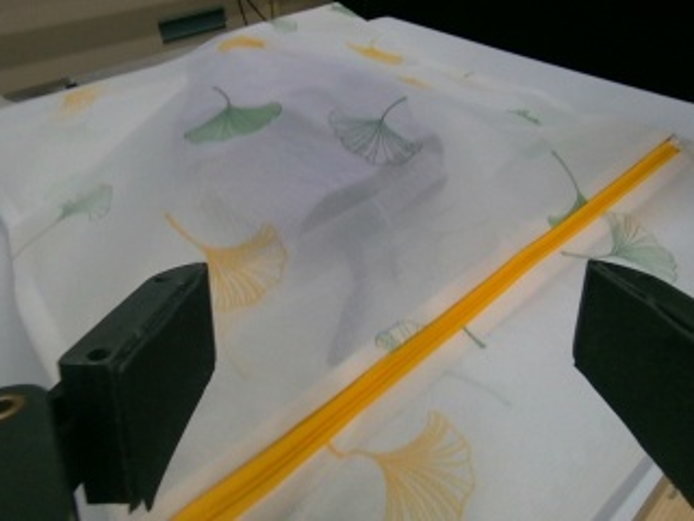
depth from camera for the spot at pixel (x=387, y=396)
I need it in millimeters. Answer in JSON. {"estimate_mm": 197}
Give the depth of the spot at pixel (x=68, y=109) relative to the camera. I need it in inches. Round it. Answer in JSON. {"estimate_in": 16}
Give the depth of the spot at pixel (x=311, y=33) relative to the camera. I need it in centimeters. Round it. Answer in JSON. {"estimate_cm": 43}
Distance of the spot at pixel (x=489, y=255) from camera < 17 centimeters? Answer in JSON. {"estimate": false}
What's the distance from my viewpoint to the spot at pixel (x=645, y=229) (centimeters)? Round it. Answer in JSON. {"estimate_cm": 27}
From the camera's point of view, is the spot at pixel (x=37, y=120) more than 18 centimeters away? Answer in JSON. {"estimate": true}
